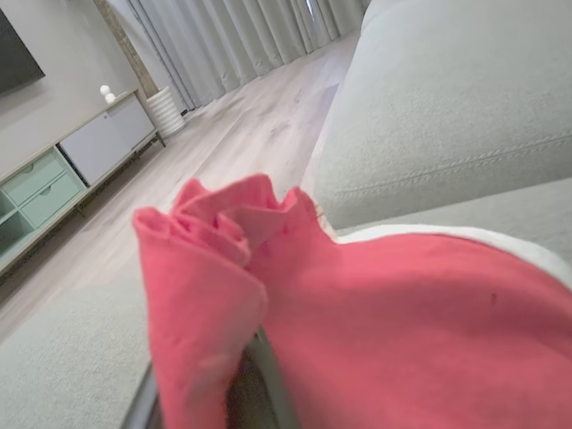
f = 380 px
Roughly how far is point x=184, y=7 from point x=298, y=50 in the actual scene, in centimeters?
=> 108.7 centimeters
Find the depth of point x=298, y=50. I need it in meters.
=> 3.465 meters
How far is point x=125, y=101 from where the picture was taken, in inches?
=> 104.3 inches
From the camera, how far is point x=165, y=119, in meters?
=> 3.152 meters
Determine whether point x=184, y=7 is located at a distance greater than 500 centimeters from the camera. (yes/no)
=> no
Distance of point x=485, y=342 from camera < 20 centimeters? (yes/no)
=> yes
